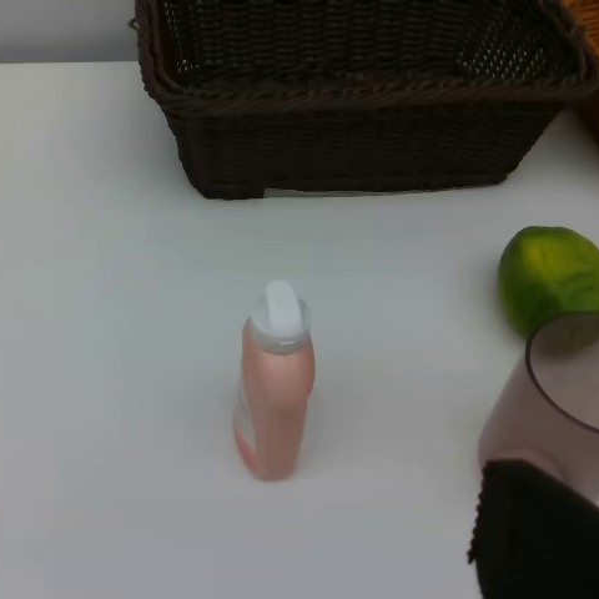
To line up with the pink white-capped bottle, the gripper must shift right.
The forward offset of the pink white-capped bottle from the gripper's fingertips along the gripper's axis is 20 centimetres.
